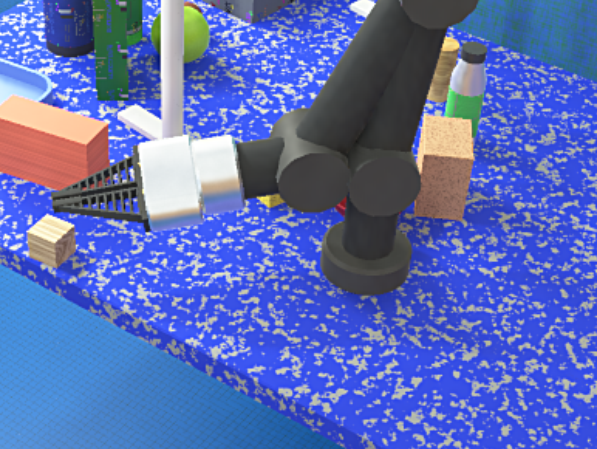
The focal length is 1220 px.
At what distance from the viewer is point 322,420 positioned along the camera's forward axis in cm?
114.1

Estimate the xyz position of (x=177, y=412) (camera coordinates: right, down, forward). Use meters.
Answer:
(-0.212, 0.329, 2.147)

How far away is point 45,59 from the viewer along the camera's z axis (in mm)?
1591

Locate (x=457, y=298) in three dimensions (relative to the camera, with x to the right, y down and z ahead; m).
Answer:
(0.167, 0.077, 1.280)

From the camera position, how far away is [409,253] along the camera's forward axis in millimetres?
1280

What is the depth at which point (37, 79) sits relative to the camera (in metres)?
1.526

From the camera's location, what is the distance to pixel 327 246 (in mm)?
1277

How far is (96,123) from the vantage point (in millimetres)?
1355

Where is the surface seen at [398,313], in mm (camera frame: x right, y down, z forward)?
(103, 92, 1255)

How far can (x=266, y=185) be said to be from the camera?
3.920ft

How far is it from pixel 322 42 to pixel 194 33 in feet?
0.654

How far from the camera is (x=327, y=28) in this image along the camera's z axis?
67.30 inches

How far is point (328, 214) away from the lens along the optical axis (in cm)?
137.8
